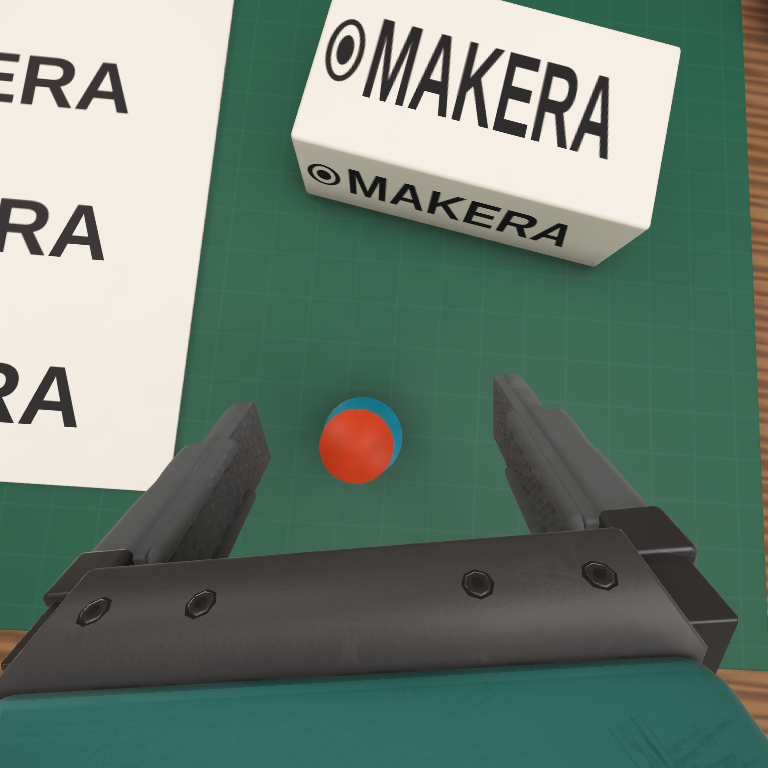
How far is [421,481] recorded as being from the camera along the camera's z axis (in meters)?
0.402

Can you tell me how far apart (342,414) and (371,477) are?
33 mm

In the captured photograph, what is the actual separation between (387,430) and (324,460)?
34 millimetres

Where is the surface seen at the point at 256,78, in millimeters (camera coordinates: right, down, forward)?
(-154, -369, 447)

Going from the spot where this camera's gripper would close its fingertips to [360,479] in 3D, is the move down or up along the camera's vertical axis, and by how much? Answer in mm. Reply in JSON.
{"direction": "down", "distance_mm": 31}

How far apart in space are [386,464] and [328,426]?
34 millimetres

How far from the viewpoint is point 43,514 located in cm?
38.5

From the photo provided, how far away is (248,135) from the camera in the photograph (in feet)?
1.440

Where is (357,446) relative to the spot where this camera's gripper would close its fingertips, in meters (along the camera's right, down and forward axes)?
(-0.009, 0.015, 0.021)

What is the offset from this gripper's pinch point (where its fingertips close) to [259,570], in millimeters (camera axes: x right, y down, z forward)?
(-18, 17, -90)

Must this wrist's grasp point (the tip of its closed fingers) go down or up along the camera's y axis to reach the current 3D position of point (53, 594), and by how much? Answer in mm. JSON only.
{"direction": "down", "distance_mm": 27}

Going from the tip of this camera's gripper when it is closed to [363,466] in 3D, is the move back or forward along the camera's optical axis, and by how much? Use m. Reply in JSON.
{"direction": "forward", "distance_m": 0.022}

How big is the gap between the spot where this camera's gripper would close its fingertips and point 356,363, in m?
0.265

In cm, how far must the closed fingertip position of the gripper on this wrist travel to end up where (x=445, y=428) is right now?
26.9

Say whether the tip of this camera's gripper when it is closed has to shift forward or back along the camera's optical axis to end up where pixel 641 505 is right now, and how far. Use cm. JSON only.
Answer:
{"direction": "back", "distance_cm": 7.5}

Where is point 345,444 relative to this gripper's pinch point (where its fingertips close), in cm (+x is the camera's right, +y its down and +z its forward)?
(-1.5, 1.4, 2.1)

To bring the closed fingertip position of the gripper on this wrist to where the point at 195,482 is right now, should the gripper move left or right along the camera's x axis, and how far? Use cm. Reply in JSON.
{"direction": "left", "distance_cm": 5.0}

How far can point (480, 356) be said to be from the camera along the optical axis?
0.420 m

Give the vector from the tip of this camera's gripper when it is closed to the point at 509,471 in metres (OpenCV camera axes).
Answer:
(0.046, 0.016, -0.026)

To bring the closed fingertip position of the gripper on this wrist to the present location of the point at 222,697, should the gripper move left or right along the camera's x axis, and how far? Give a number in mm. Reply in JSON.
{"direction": "left", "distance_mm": 17}
